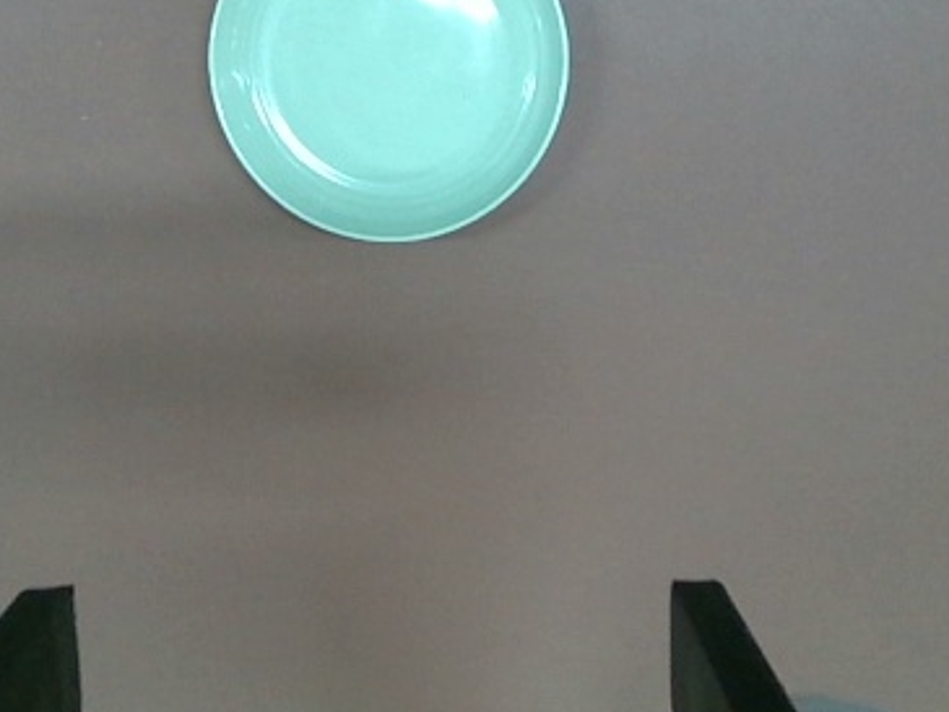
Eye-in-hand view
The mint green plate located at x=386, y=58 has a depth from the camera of 57 centimetres.
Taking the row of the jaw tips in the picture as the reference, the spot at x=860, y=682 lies below it.
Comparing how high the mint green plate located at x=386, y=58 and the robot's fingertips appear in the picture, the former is higher.
